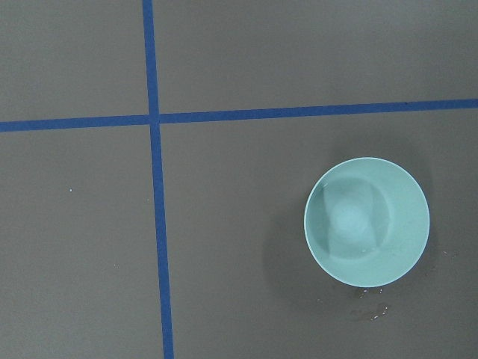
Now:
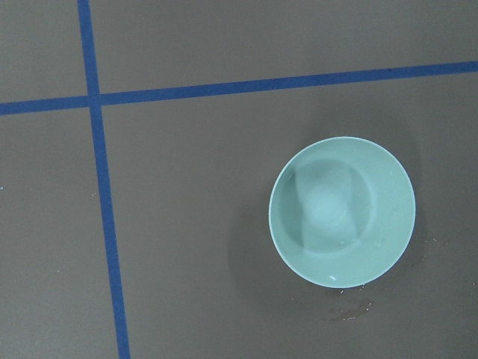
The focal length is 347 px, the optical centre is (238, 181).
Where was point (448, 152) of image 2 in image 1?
[456, 175]
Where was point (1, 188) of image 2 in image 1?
[70, 190]
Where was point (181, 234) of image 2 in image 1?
[223, 237]
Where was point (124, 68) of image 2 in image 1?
[181, 93]
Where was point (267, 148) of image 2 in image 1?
[299, 165]
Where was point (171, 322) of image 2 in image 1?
[210, 316]
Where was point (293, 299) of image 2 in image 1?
[318, 300]
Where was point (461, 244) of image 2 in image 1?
[468, 256]
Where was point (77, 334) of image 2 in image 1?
[126, 324]
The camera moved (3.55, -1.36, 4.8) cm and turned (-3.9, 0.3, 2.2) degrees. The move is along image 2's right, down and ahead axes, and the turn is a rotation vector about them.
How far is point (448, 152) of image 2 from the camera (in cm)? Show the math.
Match in image 1: (456, 175)
Lens distortion: small
Corrected for the turn = (456, 175) rotated by (3.9, -0.3, -2.2) degrees = (454, 143)
Shift in y = 143 - 152 = -9 px, too small to triangulate
Estimated depth: about 33.3 cm
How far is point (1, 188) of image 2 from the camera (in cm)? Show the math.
Match in image 1: (70, 190)
Lens distortion: small
Corrected for the turn = (70, 190) rotated by (3.9, -0.3, -2.2) degrees = (68, 173)
Shift in x = 68 - 1 = 67 px
Pixels from centre = 68 - 238 = -170 px
Depth = (focal length * move right - pixels from centre * move ahead) / shift = (347 * 3.55 - (-170) * 4.8) / 67 = (1231.85 - (-816)) / 67 = 2047.85 / 67 = 30.6 cm
